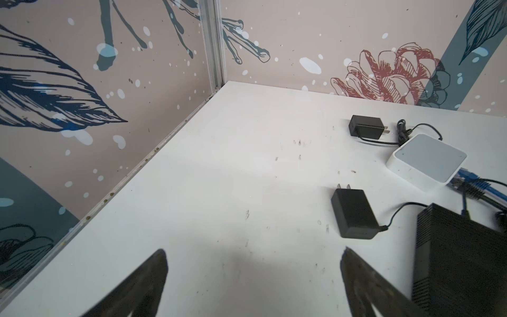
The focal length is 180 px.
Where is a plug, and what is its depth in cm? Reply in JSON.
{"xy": [365, 127], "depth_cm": 32.4}
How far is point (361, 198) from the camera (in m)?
0.216
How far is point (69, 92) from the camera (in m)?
0.234
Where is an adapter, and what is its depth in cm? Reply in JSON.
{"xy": [358, 225], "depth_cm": 19.3}
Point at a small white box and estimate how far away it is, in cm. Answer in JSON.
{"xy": [426, 162], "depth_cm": 26.1}
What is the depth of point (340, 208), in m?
0.212
